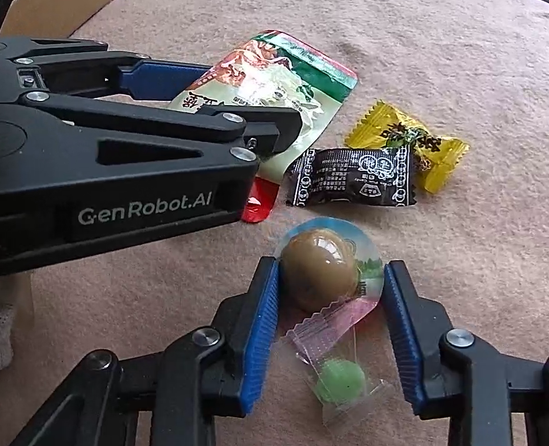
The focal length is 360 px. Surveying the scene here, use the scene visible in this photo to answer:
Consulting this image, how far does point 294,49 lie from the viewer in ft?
0.556

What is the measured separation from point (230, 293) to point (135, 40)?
196mm

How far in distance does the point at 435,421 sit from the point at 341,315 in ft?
0.165

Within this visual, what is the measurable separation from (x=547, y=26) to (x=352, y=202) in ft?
0.683

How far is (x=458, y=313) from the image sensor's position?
0.113m

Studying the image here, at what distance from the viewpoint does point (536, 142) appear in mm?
138

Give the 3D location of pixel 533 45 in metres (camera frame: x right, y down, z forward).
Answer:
(0.163, -0.110, 0.166)

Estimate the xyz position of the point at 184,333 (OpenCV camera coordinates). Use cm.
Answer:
(-3.4, 4.1, 12.7)

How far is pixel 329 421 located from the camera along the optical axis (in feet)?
0.349

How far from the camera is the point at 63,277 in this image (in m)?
0.145

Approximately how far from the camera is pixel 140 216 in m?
0.074

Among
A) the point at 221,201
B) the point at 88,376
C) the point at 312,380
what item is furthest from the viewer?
the point at 312,380

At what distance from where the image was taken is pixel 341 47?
0.183 m

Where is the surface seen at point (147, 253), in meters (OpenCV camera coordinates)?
(-0.053, 0.013, 0.144)

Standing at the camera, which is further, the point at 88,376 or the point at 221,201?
the point at 221,201

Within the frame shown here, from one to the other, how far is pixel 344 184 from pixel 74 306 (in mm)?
126

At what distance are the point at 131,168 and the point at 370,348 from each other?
0.093 m

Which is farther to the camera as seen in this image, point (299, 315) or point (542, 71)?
point (542, 71)

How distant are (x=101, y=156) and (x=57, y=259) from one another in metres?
0.024

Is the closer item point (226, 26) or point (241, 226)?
point (241, 226)

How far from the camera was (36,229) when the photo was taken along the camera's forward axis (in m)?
0.058

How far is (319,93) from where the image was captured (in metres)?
0.162

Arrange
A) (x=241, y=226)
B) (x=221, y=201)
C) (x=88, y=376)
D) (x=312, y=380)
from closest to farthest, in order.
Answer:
(x=88, y=376)
(x=221, y=201)
(x=312, y=380)
(x=241, y=226)
